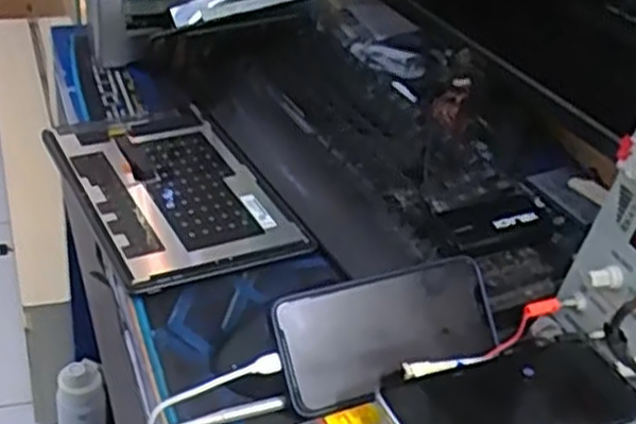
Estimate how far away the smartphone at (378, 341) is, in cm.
54.6
